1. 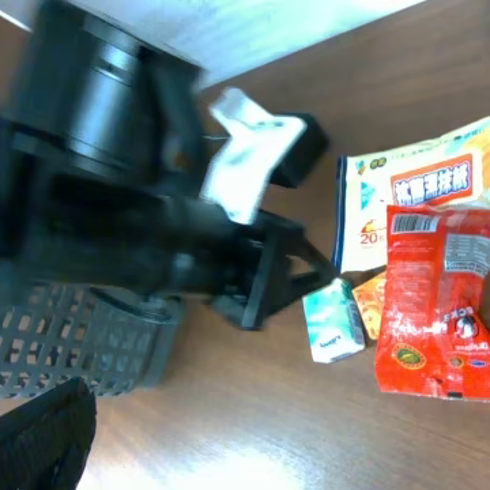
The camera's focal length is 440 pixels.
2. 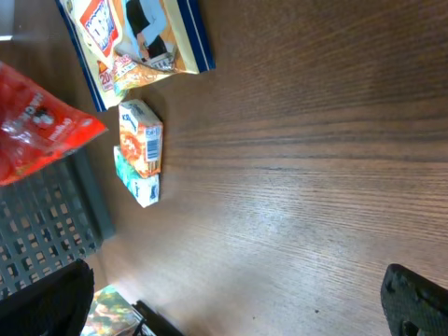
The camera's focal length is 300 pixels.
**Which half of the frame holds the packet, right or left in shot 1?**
right

